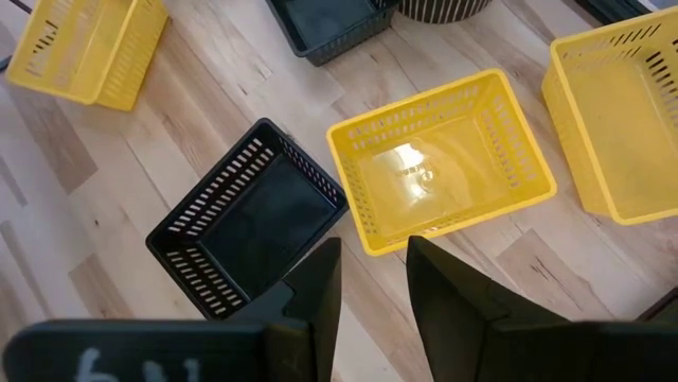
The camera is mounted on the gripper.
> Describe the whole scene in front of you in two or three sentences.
Your open black gripper is above a light wood-patterned surface with plastic baskets spread across it. A black basket and a yellow one lie near the middle, both looking empty, with more yellow and dark containers partly in view around the edges. Light reflects off the bottom of the central yellow basket.
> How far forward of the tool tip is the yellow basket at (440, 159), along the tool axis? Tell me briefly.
About 8.9 inches, forward only.
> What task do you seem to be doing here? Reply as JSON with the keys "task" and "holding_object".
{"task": "possibly picking up or arranging plastic baskets", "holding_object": false}
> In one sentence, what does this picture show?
It shows several yellow and dark plastic baskets on a wood-patterned surface, with black gripper fingers reaching in from the bottom.
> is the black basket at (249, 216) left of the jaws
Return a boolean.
True
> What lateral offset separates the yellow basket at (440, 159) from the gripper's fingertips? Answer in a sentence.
It comes to 3.2 inches to the right.
